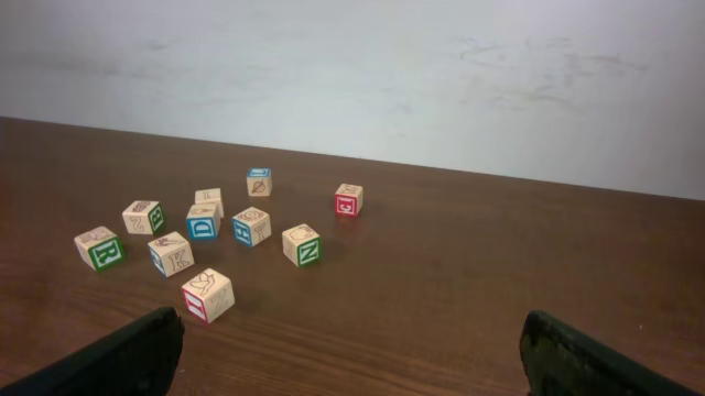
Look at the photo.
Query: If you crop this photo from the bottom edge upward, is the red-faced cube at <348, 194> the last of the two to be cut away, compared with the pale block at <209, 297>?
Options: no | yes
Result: yes
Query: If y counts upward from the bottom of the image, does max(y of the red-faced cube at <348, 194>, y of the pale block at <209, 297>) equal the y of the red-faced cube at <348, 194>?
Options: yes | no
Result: yes
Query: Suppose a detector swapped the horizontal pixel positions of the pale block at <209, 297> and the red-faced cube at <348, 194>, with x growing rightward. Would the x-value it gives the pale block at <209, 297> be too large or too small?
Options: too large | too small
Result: too large
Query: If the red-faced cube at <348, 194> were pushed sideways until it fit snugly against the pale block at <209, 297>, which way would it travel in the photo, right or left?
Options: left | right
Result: left
